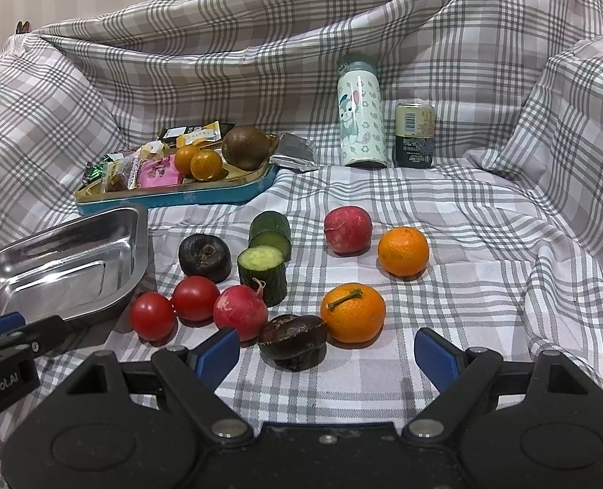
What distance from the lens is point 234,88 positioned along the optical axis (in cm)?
52.4

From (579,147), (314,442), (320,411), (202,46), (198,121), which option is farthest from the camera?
(198,121)

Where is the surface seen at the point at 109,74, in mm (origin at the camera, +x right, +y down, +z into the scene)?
(-366, -317, 498)

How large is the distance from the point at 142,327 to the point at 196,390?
16.7 centimetres

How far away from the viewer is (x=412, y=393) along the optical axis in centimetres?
17.2

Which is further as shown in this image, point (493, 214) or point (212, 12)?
point (212, 12)

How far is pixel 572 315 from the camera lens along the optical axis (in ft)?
0.635

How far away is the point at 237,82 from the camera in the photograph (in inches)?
20.29

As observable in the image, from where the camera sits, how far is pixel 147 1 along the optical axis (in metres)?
0.423

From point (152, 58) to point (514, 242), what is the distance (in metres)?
0.575

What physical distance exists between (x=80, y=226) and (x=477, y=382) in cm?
39.6

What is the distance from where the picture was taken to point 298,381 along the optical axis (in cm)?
18.7

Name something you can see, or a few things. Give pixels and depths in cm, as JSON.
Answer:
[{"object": "stem", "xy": [350, 295], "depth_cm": 20.1}]

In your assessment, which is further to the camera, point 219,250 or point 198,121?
point 198,121

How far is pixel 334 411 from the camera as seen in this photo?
169 millimetres

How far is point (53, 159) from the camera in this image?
0.425 metres

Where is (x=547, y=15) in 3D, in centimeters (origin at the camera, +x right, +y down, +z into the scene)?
(35.4, -34.8, 30.7)

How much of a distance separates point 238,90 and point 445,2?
14.31 inches
